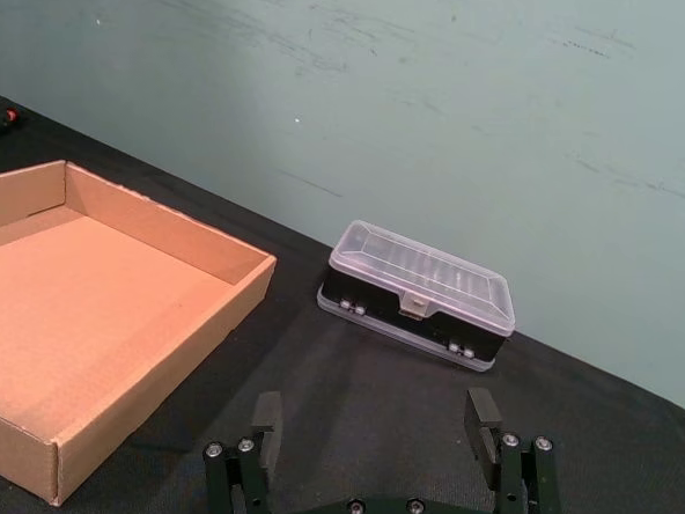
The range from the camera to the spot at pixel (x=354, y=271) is 359 mm.
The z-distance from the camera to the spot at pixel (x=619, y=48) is 551 mm.
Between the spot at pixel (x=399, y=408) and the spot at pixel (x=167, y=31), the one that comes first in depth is the spot at pixel (x=399, y=408).
